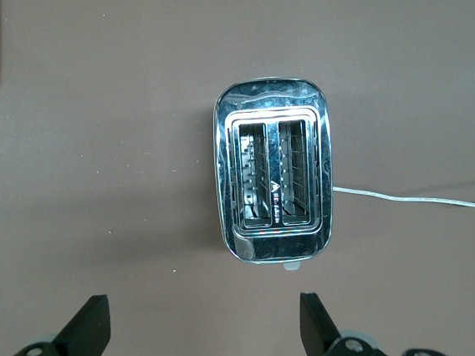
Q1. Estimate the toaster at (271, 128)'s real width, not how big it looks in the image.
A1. 15.5 centimetres

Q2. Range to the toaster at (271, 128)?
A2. 42.5 centimetres

